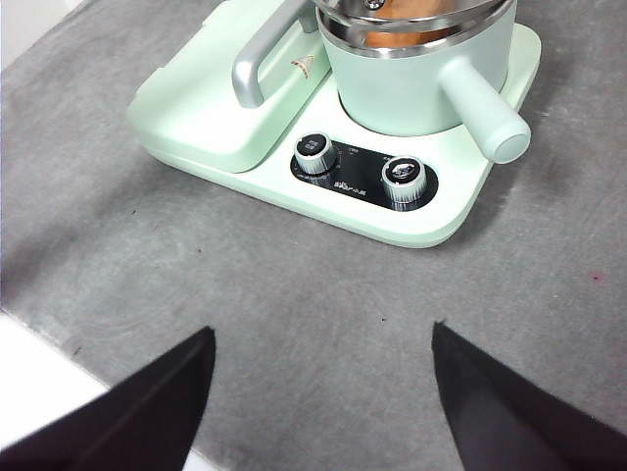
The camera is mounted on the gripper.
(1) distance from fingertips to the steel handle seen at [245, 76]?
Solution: ~30.9 cm
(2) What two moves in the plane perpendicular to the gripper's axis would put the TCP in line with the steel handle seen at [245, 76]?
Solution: 6.5 cm to the left, 6.1 cm up
